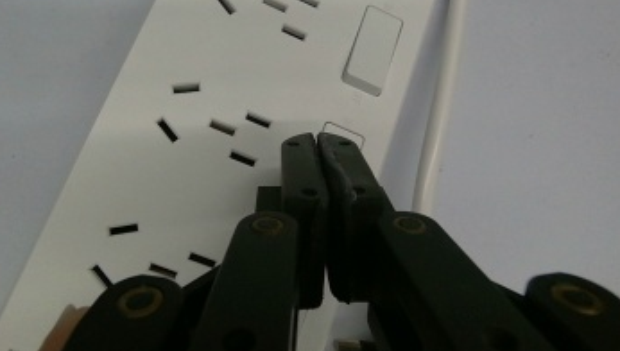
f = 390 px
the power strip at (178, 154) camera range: 11.0 cm.
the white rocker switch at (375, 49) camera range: 12.8 cm.
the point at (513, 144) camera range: 16.9 cm.
